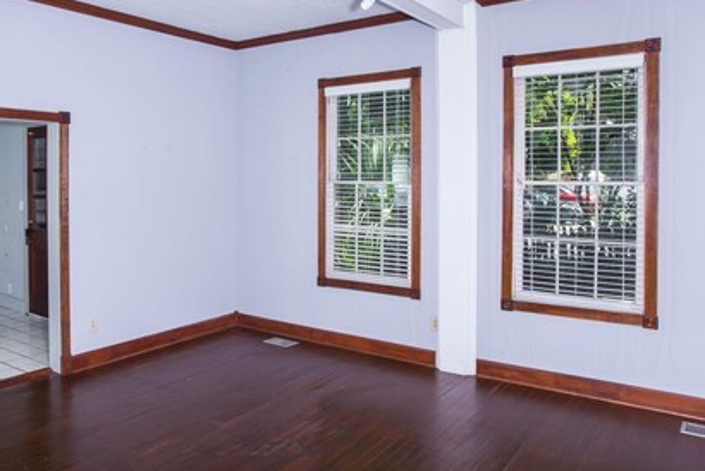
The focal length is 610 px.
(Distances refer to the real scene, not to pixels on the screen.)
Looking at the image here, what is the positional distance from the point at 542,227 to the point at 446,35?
1.63m

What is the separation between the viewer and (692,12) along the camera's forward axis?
13.4ft

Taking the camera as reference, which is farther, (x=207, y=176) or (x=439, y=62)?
(x=207, y=176)

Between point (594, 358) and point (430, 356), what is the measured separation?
1211 millimetres

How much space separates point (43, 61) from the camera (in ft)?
14.0

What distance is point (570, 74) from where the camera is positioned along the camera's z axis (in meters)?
4.46

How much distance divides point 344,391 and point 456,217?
157cm

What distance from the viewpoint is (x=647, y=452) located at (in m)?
3.74

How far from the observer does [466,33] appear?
469 cm

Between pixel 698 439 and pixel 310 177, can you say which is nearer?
pixel 698 439

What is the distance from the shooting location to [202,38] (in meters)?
5.59

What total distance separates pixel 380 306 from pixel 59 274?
2662 millimetres

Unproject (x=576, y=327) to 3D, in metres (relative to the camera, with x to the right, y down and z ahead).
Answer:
(1.55, 0.63, 4.58)

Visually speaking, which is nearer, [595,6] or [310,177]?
[595,6]

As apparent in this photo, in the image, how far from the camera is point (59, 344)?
181 inches

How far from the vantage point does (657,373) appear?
172 inches

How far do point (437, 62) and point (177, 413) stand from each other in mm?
3249

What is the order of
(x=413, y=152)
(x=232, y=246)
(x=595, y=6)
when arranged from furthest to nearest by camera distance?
(x=232, y=246)
(x=413, y=152)
(x=595, y=6)

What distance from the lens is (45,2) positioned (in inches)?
166

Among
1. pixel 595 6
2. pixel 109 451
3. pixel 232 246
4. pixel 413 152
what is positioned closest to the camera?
pixel 109 451

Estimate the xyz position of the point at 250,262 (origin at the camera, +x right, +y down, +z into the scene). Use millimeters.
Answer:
(-1055, 268, 6183)

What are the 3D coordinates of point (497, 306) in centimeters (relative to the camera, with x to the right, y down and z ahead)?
(108, 53, 486)

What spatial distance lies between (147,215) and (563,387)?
3566mm
